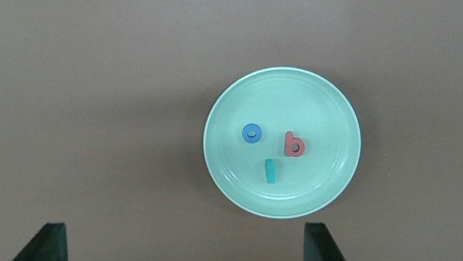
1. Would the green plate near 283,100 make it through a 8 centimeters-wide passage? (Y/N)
N
